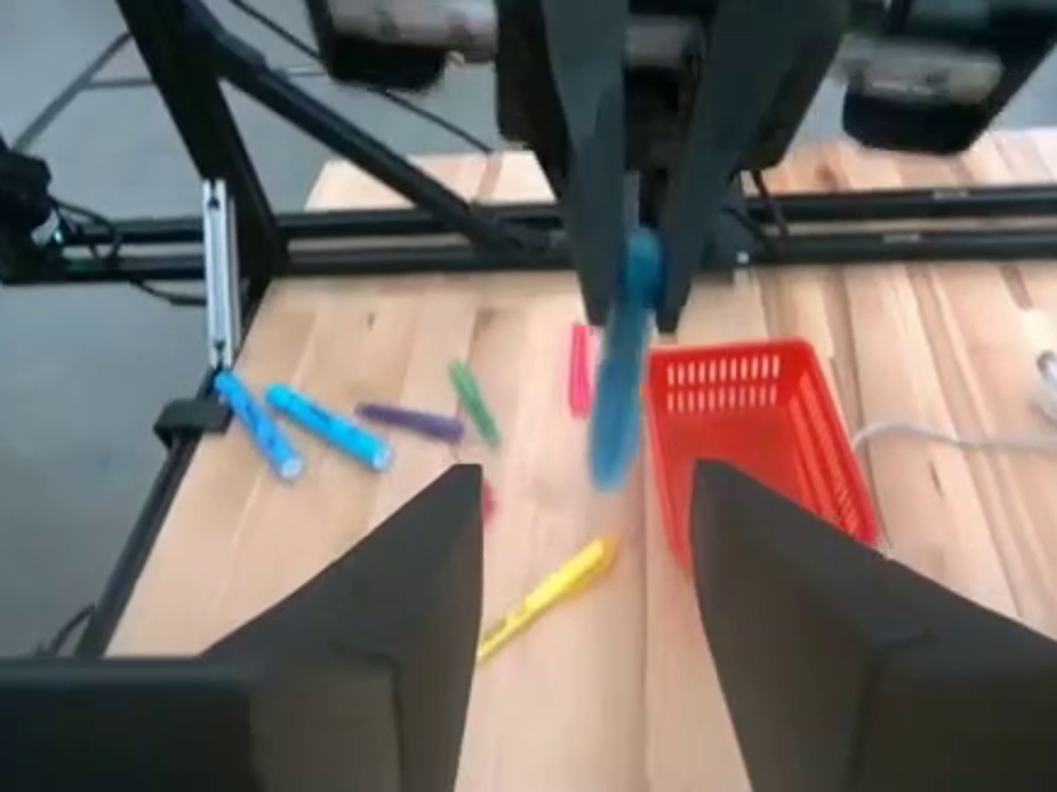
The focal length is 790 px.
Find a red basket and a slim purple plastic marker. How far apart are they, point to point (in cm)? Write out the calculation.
Red basket: pixel (742, 404), depth ≈ 55.5 cm
Slim purple plastic marker: pixel (433, 426), depth ≈ 58.2 cm
Gap across the image ≈ 22.1 cm
Depth gap = 58.2 − 55.5 = 2.7 cm
Distance = √(gap across the image² + depth gap²) = √(22.1² + 2.7²) = 22.3 cm
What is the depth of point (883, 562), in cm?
7.4
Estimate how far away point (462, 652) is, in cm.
8.3
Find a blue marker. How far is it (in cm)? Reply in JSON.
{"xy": [331, 426], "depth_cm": 58.0}
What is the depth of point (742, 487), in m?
0.094
